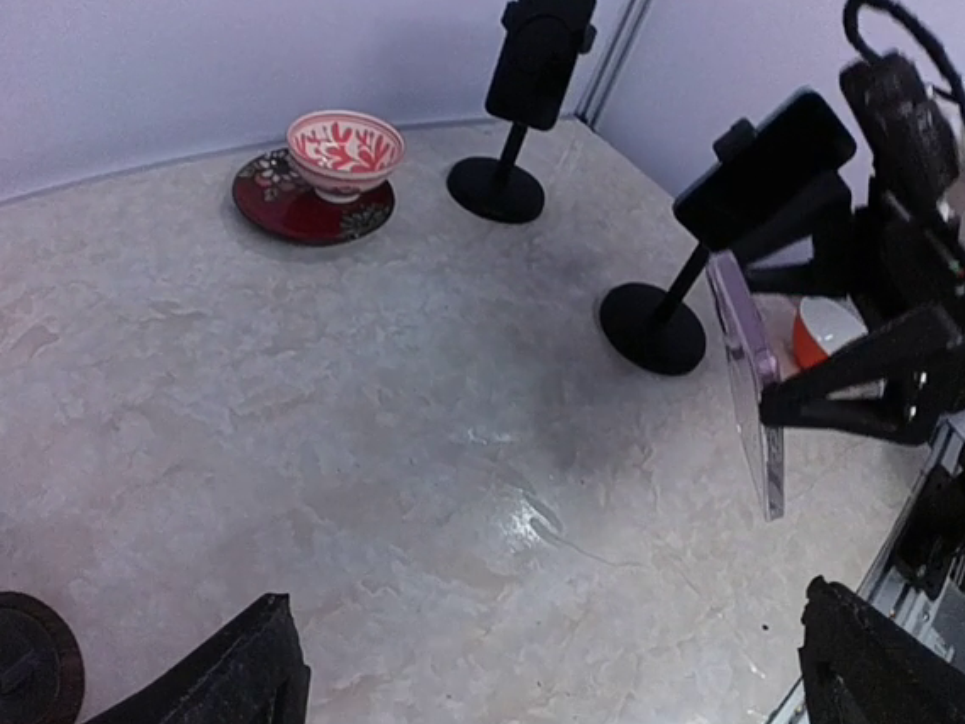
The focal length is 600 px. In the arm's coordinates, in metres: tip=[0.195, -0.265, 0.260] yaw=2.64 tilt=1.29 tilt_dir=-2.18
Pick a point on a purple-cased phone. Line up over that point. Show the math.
Purple-cased phone: at (752, 362)
Going straight down, the gripper lands: below the image
Gap right in the image ≈ 0.090 m
Gap up in the image ≈ 0.113 m
Image right, in the arm's axes = (cos(yaw), sin(yaw)) = (cos(2.64), sin(2.64)) = (-0.877, 0.481)
Image up, in the arm's axes = (-sin(yaw), cos(yaw)) = (-0.481, -0.877)
Move = gap right × image right + gap up × image up = 0.090 × (-0.877, 0.481) + 0.113 × (-0.481, -0.877) = (-0.133, -0.056) m
New position = tip + move = (0.195, -0.265) + (-0.133, -0.056) = (0.062, -0.321) m
Distance to move = √((-0.133)² + (-0.056)²) = 0.144 m
Lined up already (within 0.02 m)? 0.144 ≥ 0.02, so no
